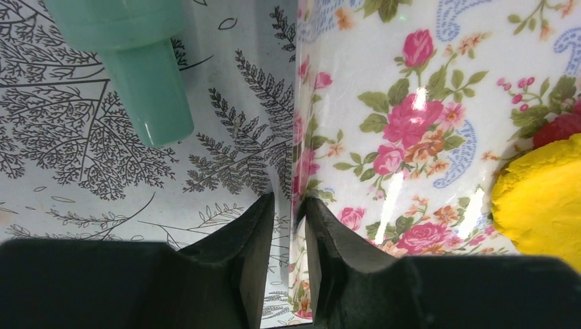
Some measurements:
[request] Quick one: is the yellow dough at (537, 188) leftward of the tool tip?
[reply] No.
